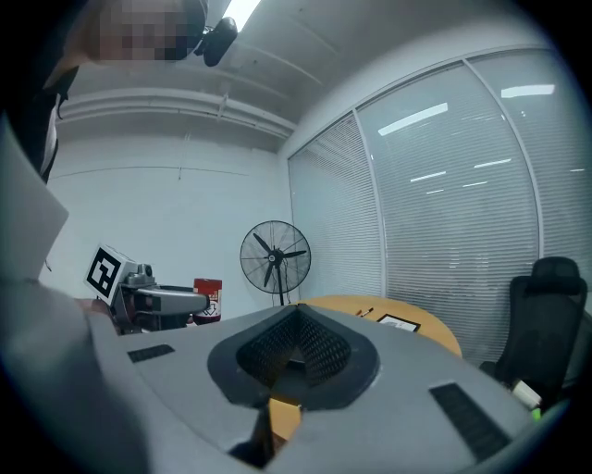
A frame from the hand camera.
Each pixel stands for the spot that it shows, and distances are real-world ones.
dist pixel 284,283 to pixel 346,276?
=> roughly 0.68 m
In the actual world, pixel 209,243 is how far from pixel 293,142?
=> Estimated: 1.67 m.
Quick check: how far is pixel 292,180 from pixel 247,263?
=> Approximately 1.19 m.
What's the distance from my viewpoint to pixel 292,180?
=> 1.78 m or so.
Could you check if pixel 247,263 is closer to the camera than 3 m? True or false?
=> True
Determine whether pixel 284,283 is positioned farther from the camera than pixel 346,276. True or false?
=> True
